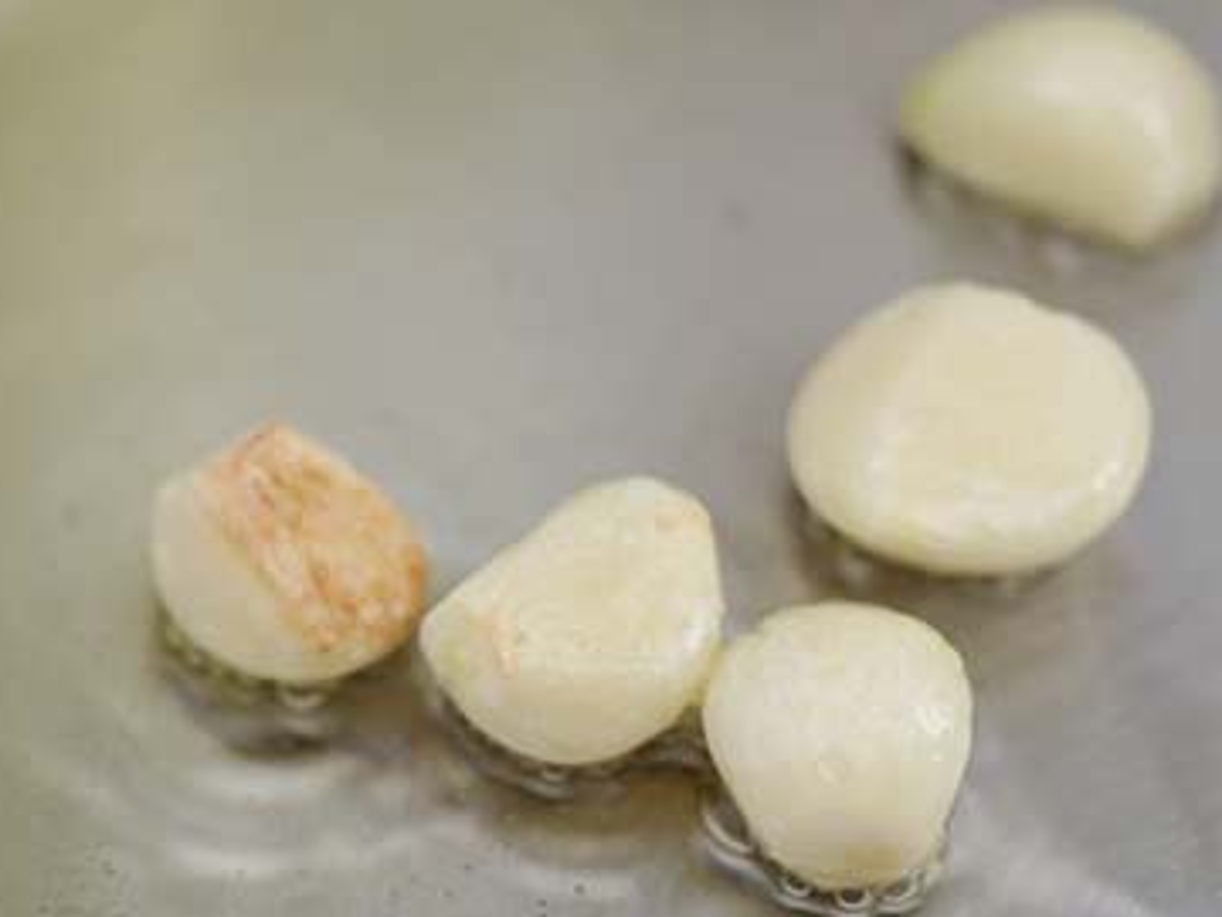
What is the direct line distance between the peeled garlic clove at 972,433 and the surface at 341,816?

4.7 cm

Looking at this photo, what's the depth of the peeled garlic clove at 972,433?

29.4 cm

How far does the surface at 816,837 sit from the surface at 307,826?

3.2 cm

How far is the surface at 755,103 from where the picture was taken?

33.0 cm

